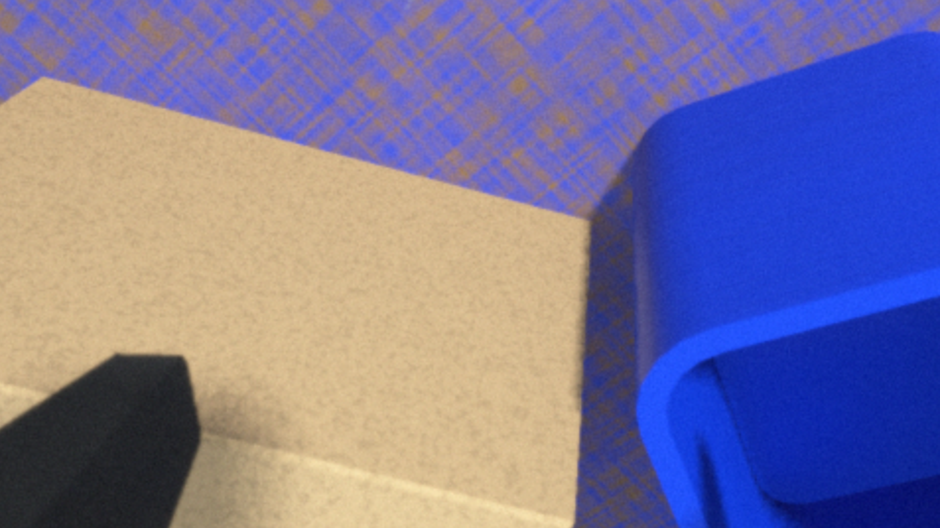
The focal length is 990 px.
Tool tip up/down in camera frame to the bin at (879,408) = down
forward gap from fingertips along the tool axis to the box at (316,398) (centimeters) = 3.1
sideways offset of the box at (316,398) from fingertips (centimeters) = 3.9 left
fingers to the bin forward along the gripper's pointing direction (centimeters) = 10.3
